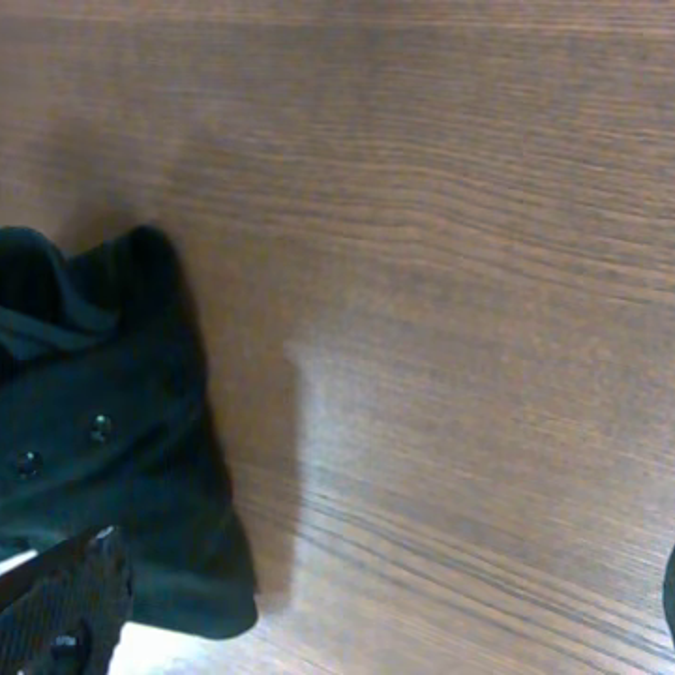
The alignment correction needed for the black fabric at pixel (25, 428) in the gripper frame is 17.9cm left and 8.9cm down.
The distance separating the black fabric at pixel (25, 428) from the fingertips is 26.2cm.
